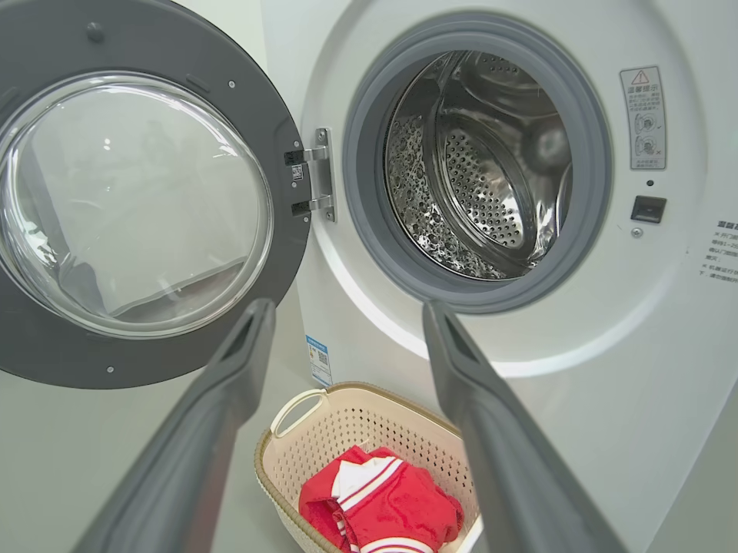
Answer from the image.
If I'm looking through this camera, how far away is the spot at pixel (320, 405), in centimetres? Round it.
It's about 58 cm away.
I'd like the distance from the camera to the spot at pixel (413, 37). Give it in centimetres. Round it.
Roughly 42 cm from the viewpoint.
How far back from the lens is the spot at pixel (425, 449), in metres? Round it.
Close to 0.56 m.
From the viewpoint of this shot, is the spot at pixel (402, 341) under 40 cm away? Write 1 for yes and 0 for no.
0
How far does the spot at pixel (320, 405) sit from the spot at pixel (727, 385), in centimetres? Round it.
Looks like 47 cm.
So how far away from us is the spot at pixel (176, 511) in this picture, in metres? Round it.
0.05 m from the camera.
